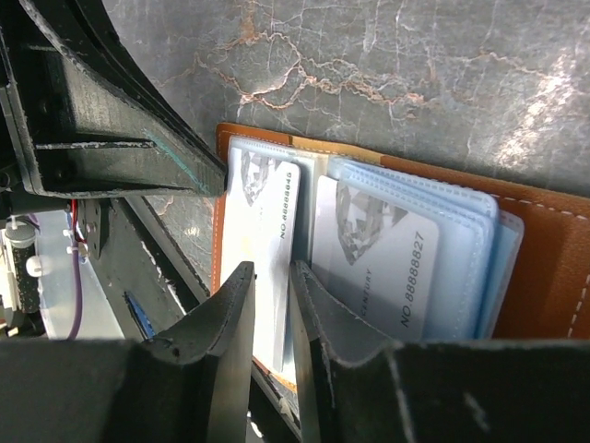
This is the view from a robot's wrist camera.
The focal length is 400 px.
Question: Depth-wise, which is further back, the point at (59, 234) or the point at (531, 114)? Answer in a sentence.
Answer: The point at (59, 234) is the farther one.

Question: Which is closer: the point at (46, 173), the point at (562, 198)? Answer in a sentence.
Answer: The point at (562, 198) is in front.

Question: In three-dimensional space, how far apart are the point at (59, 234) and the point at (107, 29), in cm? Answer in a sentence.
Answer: My estimate is 46.3 cm.

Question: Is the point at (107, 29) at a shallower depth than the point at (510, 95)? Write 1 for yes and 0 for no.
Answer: 0

